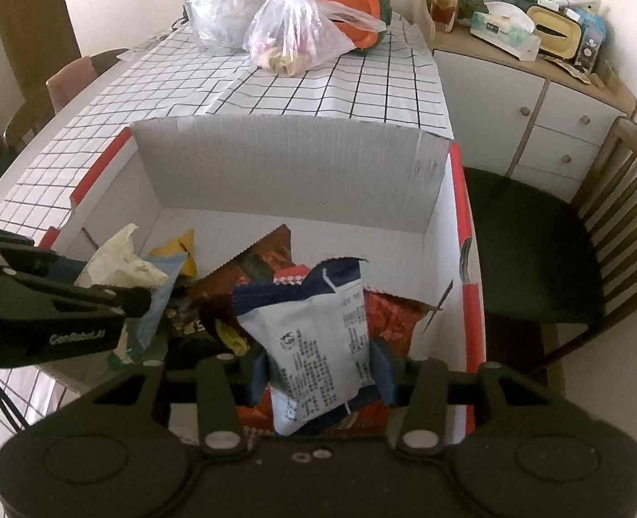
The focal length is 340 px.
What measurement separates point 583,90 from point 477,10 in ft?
1.073

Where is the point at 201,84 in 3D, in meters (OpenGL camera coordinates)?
(-0.207, 0.309, -0.513)

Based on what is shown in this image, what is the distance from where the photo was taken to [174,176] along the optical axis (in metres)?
0.291

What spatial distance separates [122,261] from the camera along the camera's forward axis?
0.182 m

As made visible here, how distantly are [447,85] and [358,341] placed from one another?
28.52 inches

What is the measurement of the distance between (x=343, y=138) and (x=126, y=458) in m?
0.235

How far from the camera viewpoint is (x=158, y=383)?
7.3cm

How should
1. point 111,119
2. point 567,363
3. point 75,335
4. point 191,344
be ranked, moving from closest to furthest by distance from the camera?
point 75,335 → point 191,344 → point 111,119 → point 567,363

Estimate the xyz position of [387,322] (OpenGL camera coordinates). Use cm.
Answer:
(3.6, -3.3, -16.9)

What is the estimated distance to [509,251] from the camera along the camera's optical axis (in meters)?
0.678

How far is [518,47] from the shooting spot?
1.822 ft

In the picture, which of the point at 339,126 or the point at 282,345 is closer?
the point at 282,345

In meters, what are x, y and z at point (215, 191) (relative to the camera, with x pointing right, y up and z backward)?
(-0.096, 0.063, -0.301)

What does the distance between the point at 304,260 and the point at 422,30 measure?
0.684 meters

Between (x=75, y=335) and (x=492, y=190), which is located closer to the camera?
(x=75, y=335)

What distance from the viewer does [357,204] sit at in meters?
0.287

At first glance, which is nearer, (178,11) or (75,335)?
(75,335)

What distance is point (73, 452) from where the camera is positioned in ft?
0.137

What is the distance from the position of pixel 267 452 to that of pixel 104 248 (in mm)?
189

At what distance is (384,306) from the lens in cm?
17.2

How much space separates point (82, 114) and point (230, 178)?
0.492 metres

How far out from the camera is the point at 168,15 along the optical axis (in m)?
0.813

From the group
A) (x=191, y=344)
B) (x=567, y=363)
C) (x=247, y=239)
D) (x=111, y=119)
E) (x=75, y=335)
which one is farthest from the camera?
(x=567, y=363)
